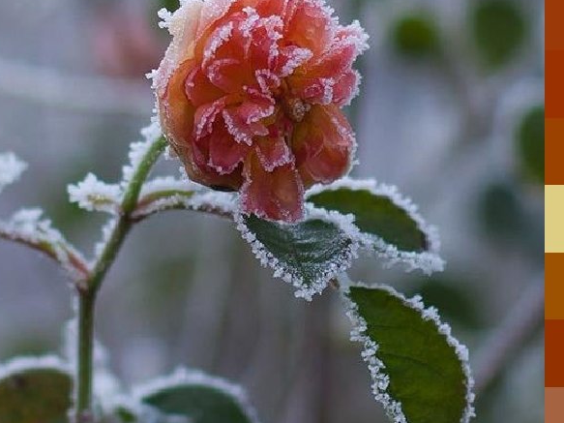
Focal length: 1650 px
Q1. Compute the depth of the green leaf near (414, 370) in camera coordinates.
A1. 39.7 centimetres

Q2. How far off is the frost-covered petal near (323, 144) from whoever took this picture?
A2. 37.6 centimetres

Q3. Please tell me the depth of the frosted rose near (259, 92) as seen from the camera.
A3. 37.2 centimetres

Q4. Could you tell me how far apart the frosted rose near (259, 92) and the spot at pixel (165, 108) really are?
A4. 2.1 centimetres

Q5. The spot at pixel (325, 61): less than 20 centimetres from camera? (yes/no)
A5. No

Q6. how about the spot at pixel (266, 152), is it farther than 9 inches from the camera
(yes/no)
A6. Yes

